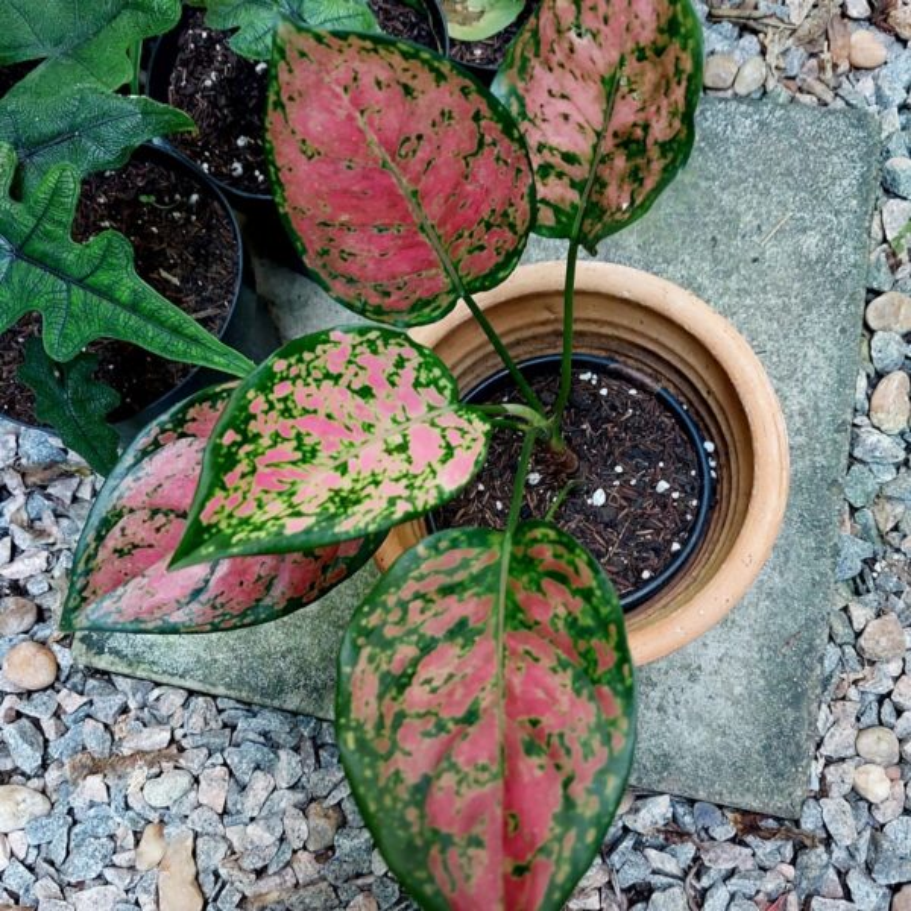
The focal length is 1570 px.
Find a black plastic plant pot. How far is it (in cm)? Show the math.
Position in the image: (239, 318)
Edge pixels: (208, 384), (214, 184)
Size in pixels = √((214 - 208)² + (384 - 184)²) = 200 px
True size ≈ 11.3 cm
Depth = focal length × true size / size in pixels = 1570 × 11.3 / 200 = 88.7 cm
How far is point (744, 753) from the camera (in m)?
0.883
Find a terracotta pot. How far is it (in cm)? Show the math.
Position in the image: (690, 375)
Edge pixels: (535, 266), (762, 564)
Size in pixels = √((762 - 535)² + (564 - 266)²) = 375 px
True size ≈ 17.8 cm
Depth = focal length × true size / size in pixels = 1570 × 17.8 / 375 = 74.5 cm
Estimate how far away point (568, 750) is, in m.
0.570
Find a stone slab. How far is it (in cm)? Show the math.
Position in the image: (806, 337)
Edge pixels: (321, 714), (873, 125)
Size in pixels = √((873 - 321)² + (714 - 125)²) = 807 px
True size ≈ 47.4 cm
Depth = focal length × true size / size in pixels = 1570 × 47.4 / 807 = 92.2 cm
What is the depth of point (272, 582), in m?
0.639
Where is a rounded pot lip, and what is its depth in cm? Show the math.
Position in the image: (756, 413)
Edge pixels: (595, 261), (750, 586)
Size in pixels = √((750 - 595)² + (586 - 261)²) = 360 px
True size ≈ 16.6 cm
Depth = focal length × true size / size in pixels = 1570 × 16.6 / 360 = 72.4 cm
